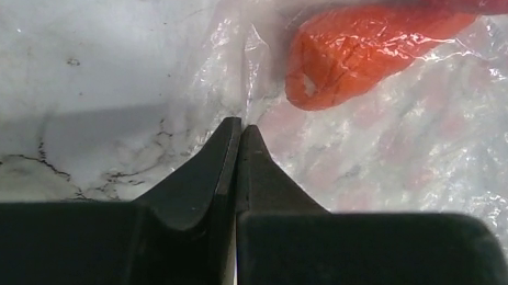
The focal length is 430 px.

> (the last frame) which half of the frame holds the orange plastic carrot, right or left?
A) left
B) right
B
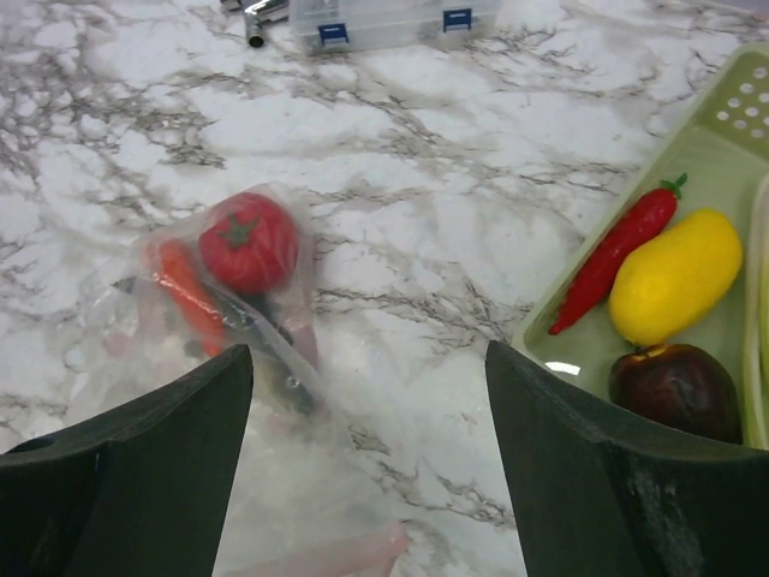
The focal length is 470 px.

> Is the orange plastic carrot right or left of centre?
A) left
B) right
A
